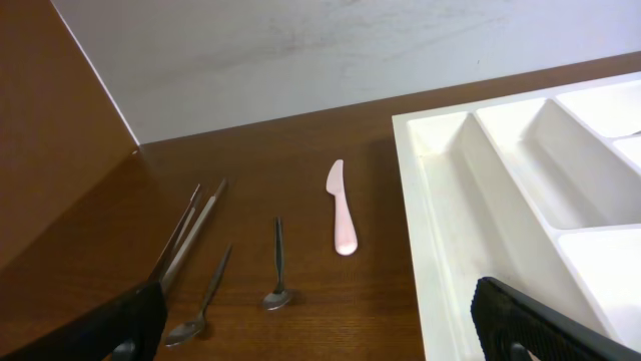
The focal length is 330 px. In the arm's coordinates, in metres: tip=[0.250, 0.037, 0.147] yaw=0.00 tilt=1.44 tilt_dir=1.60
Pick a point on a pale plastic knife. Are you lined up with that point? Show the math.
Pale plastic knife: pixel (343, 211)
Going straight down, the gripper lands: below the picture
Error right in the picture ≈ -0.011 m
Error up in the picture ≈ 0.215 m
Picture right, in the arm's axes = (cos(yaw), sin(yaw)) = (cos(0.00), sin(0.00)) = (1.000, 0.000)
Picture up, in the arm's axes = (-sin(yaw), cos(yaw)) = (0.000, 1.000)
Move = error right × picture right + error up × picture up = -0.011 × (1.000, 0.000) + 0.215 × (0.000, 1.000) = (-0.011, 0.215) m
New position = tip + move = (0.250, 0.037) + (-0.011, 0.215) = (0.239, 0.252) m
Length of the move = √((-0.011)² + 0.215²) = 0.215 m
Lined up (within 0.02 m)? 0.215 ≥ 0.02, so no
